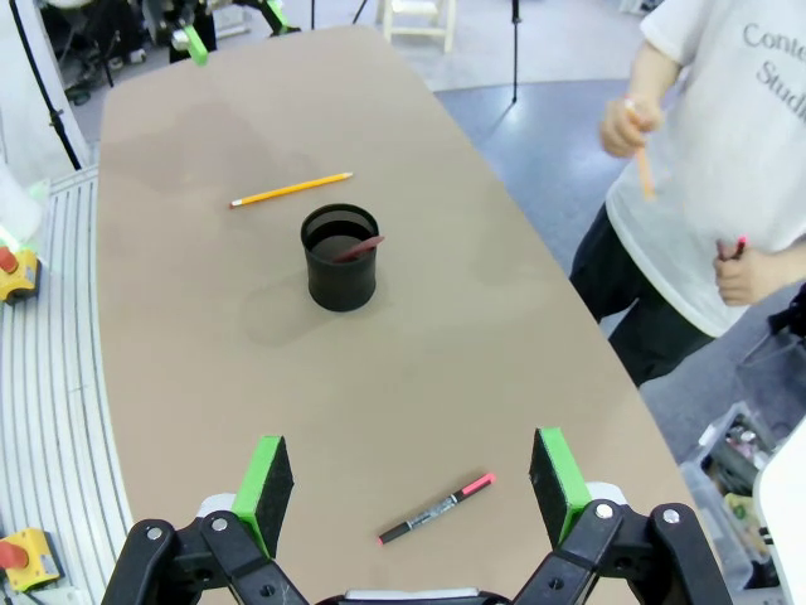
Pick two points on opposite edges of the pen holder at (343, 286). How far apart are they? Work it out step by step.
Physical size ≈ 12.1 cm
Opposite edges: (340, 204), (340, 310)
Size in the image = 310 - 204 = 106 px
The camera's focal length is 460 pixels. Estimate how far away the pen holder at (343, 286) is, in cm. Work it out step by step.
Depth = focal length · physical size / size in the image = 460 · 12.1 / 106 = 52.5 cm
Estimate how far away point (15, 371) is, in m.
0.57
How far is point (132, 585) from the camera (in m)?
0.07
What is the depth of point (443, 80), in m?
2.38
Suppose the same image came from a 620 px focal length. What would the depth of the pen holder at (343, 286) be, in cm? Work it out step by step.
Depth = focal length · physical size / size in the image = 620 · 12.1 / 106 = 70.8 cm
